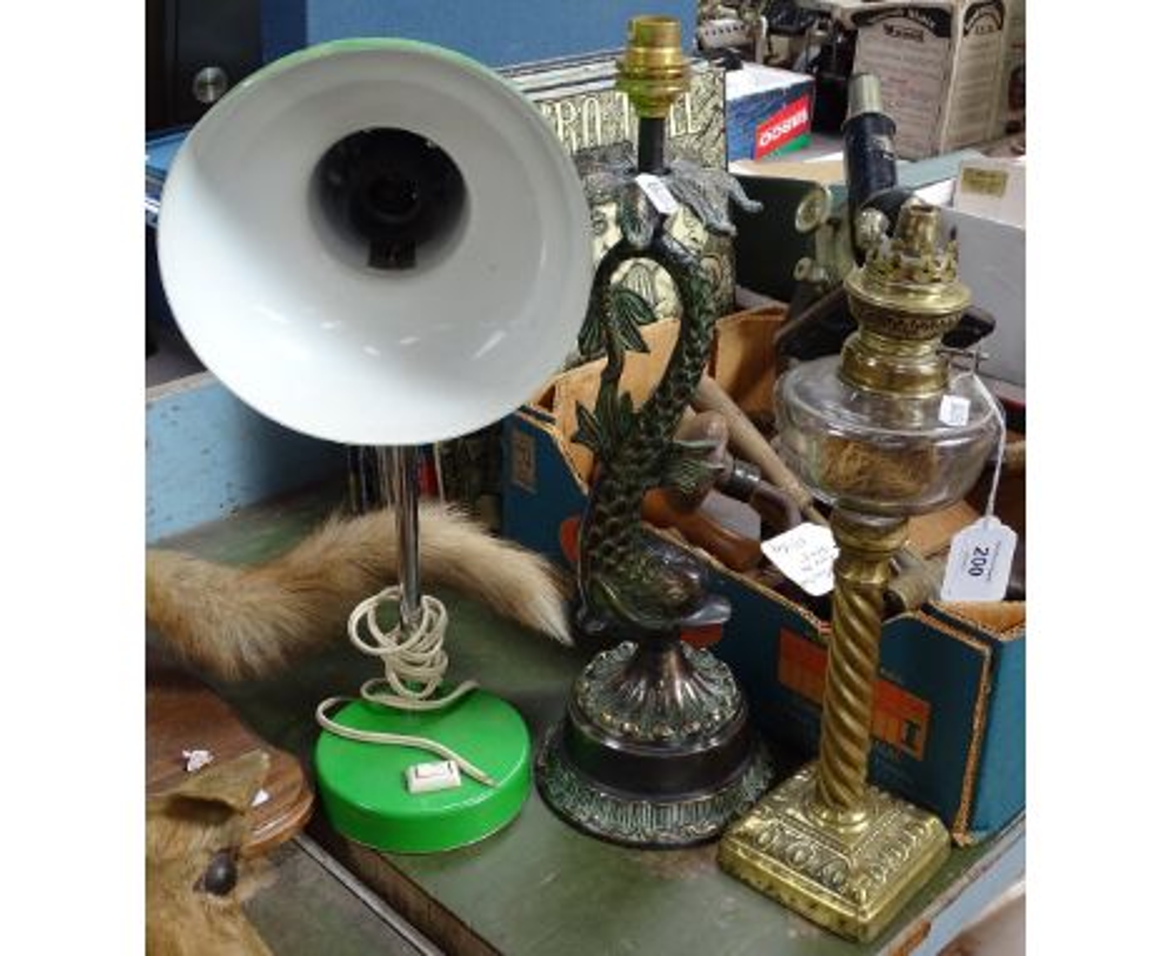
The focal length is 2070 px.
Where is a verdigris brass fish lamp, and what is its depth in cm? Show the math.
Location: (641, 581)
Edge pixels: (649, 18), (649, 844)
Span in the image = 844 - 18 = 826 px
Real span ≈ 41.9 cm
Depth = focal length · real span / span in the image = 2070 · 41.9 / 826 = 105.0 cm
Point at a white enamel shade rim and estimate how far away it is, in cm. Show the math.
Location: (369, 316)
Edge pixels: (163, 196), (584, 301)
Span in the image = √((584 - 163)² + (301 - 196)²) = 434 px
Real span ≈ 20.0 cm
Depth = focal length · real span / span in the image = 2070 · 20.0 / 434 = 95.4 cm
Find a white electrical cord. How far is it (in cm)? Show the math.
Location: (404, 674)
Edge pixels: (384, 591), (421, 749)
Span in the image = √((421 - 384)² + (749 - 591)²) = 162 px
Real span ≈ 8.5 cm
Depth = focal length · real span / span in the image = 2070 · 8.5 / 162 = 108.6 cm
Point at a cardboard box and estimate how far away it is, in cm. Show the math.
Location: (779, 634)
Edge pixels: (544, 389), (1019, 789)
Span in the image = √((1019 - 544)² + (789 - 389)²) = 621 px
Real span ≈ 31.8 cm
Depth = focal length · real span / span in the image = 2070 · 31.8 / 621 = 106.0 cm
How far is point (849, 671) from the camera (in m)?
1.00
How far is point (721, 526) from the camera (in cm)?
118.8
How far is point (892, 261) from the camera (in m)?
0.93
